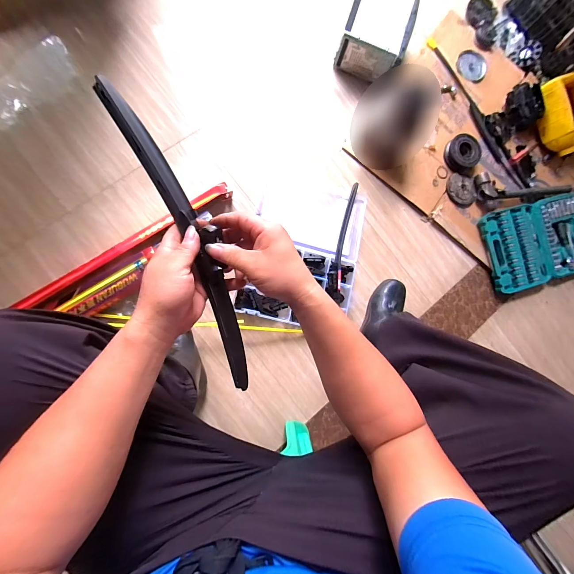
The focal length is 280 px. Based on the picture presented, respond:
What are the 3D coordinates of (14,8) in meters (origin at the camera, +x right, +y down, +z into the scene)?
(-0.748, -0.765, 0.766)

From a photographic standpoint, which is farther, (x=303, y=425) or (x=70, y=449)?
(x=303, y=425)

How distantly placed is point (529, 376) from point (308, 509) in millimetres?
330

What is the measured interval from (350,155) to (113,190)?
663mm

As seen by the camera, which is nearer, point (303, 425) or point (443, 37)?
point (303, 425)

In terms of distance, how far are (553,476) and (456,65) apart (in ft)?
3.689

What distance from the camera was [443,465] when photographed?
0.962ft

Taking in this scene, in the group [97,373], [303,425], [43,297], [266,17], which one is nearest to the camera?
[97,373]

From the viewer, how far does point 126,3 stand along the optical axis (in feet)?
2.591

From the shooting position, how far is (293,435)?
0.681m

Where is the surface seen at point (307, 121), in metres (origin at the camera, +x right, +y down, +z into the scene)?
(0.061, -0.505, 0.851)

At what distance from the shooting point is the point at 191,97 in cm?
79.6

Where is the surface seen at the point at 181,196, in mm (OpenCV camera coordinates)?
(-123, -105, 324)

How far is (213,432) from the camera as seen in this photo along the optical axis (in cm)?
38.7

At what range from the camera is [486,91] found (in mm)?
916

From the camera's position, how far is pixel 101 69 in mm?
762

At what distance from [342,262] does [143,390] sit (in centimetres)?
59.8

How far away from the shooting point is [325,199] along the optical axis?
806mm

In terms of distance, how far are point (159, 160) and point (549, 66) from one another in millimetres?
1332

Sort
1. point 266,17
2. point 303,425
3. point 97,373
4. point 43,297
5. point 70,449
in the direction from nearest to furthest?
point 70,449
point 97,373
point 43,297
point 303,425
point 266,17

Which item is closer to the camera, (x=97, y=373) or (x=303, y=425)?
(x=97, y=373)

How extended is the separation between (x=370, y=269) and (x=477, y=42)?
2.733ft

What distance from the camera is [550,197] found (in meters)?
0.897
